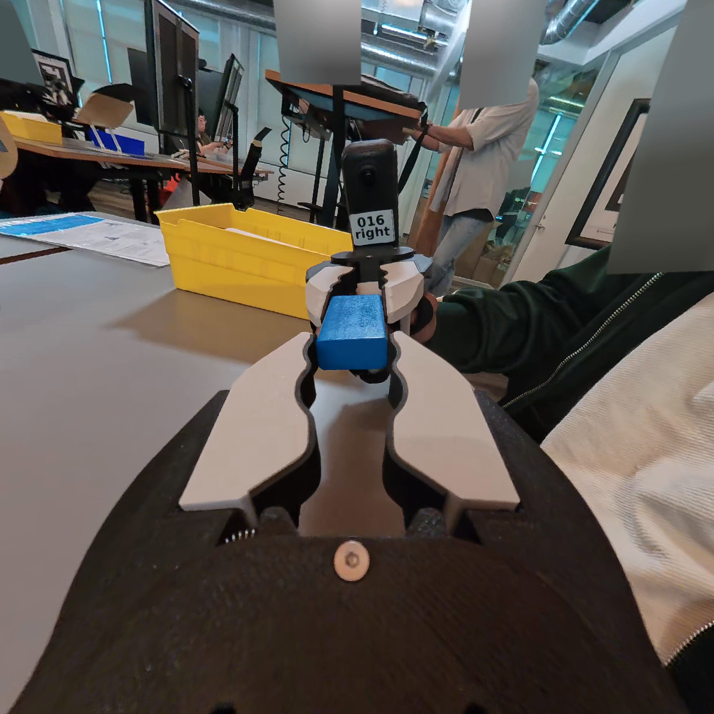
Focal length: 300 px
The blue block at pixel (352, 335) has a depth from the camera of 0.13 metres.
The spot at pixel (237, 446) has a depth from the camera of 0.08 metres.
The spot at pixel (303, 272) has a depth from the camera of 0.40 metres.
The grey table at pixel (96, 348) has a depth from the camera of 0.29 metres.
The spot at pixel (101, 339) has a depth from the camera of 0.30 metres.
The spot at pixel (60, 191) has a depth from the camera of 2.11 metres.
